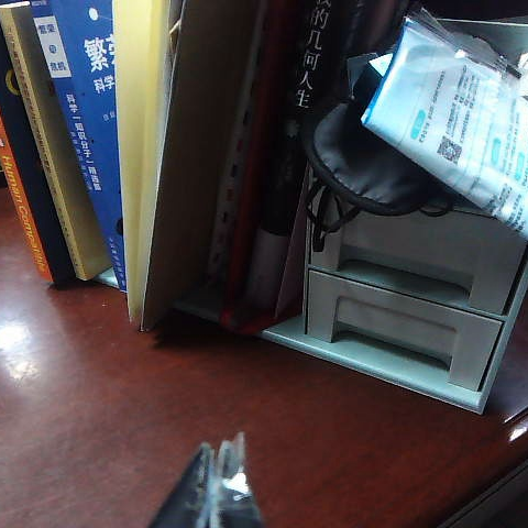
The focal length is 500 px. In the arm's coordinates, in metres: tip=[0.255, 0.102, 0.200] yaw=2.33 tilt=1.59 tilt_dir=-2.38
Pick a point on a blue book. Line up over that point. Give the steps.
Blue book: pixel (86, 121)
Where the gripper would land: below the picture
Error right in the picture: about -0.111 m
Error up in the picture: about 0.268 m
Picture right, in the arm's axes = (cos(yaw), sin(yaw)) = (cos(2.33), sin(2.33)) = (-0.688, 0.725)
Picture up, in the arm's axes = (-sin(yaw), cos(yaw)) = (-0.725, -0.688)
Move = error right * picture right + error up * picture up = -0.111 * (-0.688, 0.725) + 0.268 * (-0.725, -0.688) = (-0.118, -0.265) m
New position = tip + move = (0.255, 0.102) + (-0.118, -0.265) = (0.137, -0.163) m
Length of the move = sqrt((-0.118)^2 + (-0.265)^2) = 0.290 m
Lined up before the move (within 0.02 m)? 0.290 >= 0.02, so no
